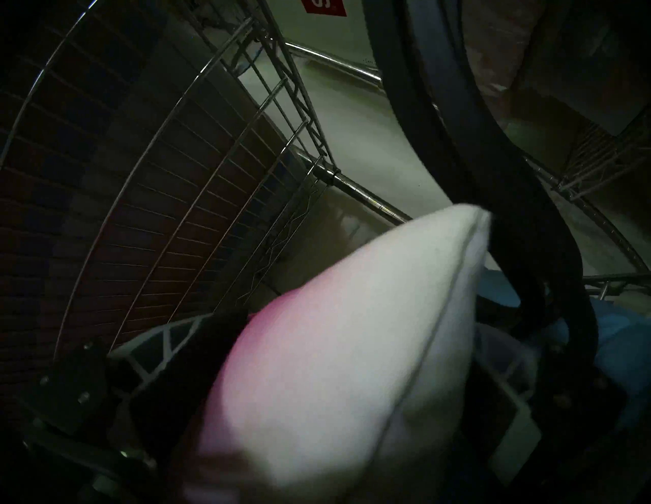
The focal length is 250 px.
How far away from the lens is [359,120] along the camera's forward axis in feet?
1.846

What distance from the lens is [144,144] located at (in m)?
0.168

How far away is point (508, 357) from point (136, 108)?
23.8 cm

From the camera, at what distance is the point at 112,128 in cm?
14.0

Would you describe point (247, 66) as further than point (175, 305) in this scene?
No

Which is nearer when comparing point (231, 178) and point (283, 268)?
point (231, 178)

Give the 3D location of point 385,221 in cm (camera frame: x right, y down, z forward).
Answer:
(13.5, -5.4, 51.8)

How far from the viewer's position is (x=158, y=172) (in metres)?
0.194

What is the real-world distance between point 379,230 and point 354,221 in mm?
55

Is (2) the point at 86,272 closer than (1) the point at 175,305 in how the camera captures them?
Yes

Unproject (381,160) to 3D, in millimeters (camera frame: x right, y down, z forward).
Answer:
(133, -194, 541)

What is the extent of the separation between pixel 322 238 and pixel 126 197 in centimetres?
39.5

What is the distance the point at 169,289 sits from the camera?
295 mm

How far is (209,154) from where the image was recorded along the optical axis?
22.9cm

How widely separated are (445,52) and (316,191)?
43.9 centimetres

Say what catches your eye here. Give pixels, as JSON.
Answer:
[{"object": "pink-to-white pillow", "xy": [334, 370]}]

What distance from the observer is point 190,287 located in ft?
1.080

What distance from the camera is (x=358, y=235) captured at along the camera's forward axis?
0.526 m
